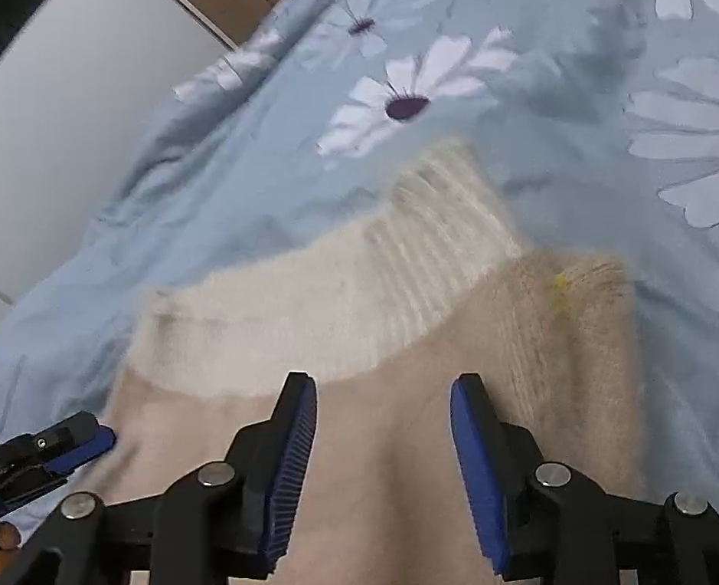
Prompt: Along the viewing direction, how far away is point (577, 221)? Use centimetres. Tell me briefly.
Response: Looking through the camera, point (577, 221) is about 17.4 cm away.

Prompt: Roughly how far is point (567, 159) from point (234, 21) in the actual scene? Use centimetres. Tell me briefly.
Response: The Euclidean distance from point (567, 159) to point (234, 21) measures 302.5 cm.

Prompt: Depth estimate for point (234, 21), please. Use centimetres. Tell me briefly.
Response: From where the picture was taken, point (234, 21) is about 256.8 cm away.

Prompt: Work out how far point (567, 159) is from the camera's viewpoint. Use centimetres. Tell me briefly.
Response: From the viewpoint of this photo, point (567, 159) is 19.9 cm away.

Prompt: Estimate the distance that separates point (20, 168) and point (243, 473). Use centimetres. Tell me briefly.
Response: Measured in 3D, the distance from point (20, 168) to point (243, 473) is 139.8 cm.

